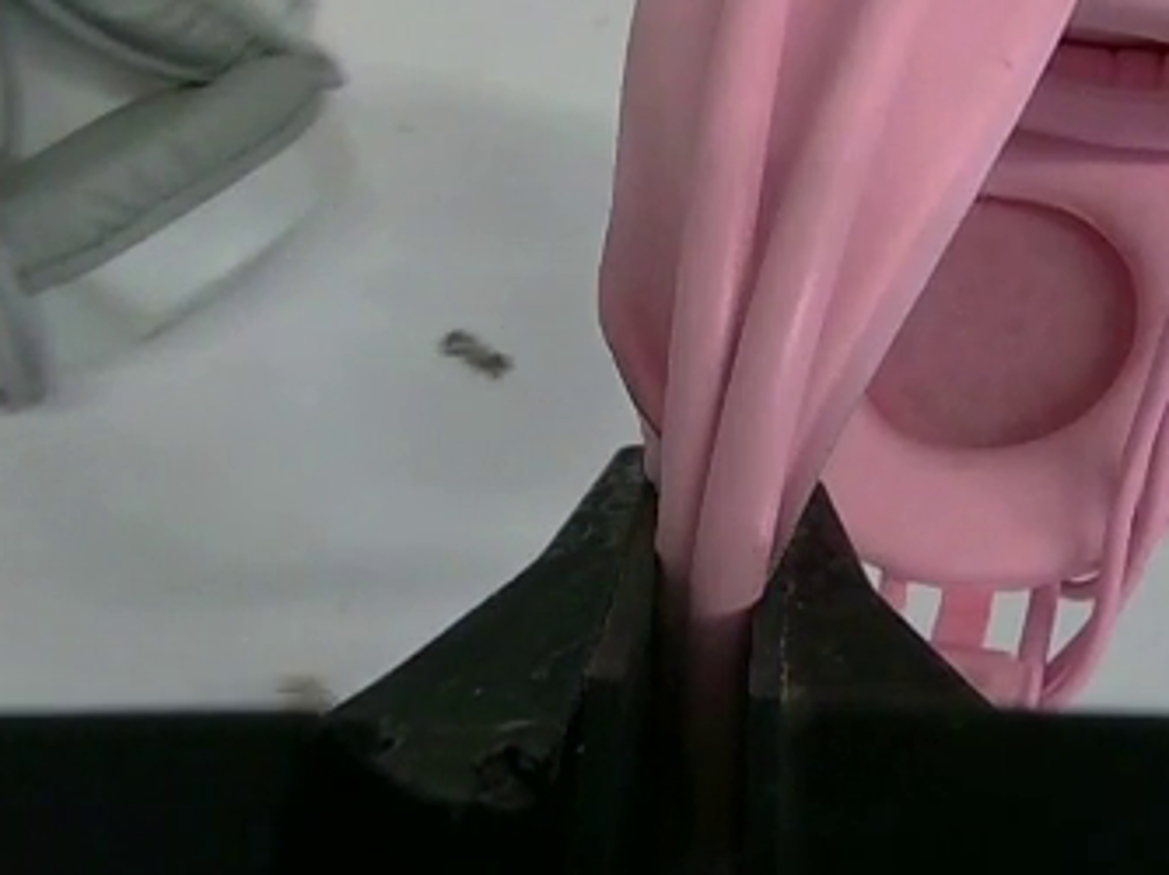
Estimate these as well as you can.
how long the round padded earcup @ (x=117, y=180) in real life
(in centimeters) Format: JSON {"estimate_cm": 9.8}
